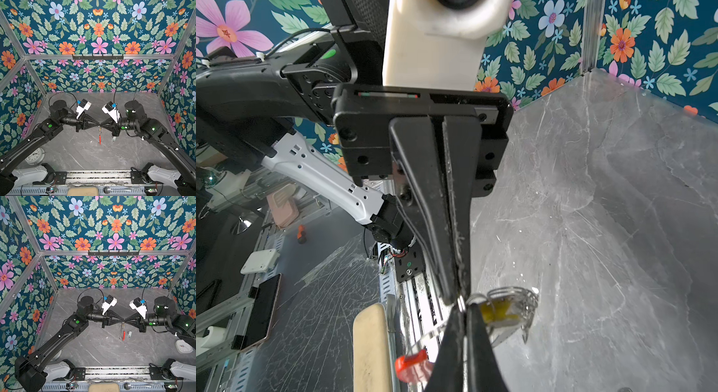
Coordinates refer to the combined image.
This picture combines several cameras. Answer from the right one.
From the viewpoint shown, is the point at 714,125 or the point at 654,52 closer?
the point at 714,125

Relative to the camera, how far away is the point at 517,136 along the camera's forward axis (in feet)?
2.17

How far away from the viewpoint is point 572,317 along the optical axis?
37.5 centimetres

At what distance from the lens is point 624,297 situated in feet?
1.19

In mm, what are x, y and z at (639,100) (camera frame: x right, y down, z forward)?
(501, -245, 579)

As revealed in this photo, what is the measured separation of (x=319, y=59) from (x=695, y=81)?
759 mm

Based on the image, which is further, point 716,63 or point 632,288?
point 716,63

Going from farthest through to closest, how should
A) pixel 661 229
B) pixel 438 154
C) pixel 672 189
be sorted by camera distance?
pixel 672 189 > pixel 661 229 > pixel 438 154

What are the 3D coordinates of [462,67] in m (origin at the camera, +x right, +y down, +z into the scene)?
(0.003, -0.065, 0.116)

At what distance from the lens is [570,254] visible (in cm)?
42.9

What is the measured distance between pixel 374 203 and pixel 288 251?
0.47 metres

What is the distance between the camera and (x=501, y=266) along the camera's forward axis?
46.3 centimetres

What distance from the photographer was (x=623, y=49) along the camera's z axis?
624 millimetres

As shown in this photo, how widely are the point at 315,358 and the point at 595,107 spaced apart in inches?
35.94

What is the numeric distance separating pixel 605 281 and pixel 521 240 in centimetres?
16.1

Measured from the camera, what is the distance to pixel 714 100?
0.47 m

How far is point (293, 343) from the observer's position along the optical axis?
530 millimetres

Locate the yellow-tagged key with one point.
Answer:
[500, 312]
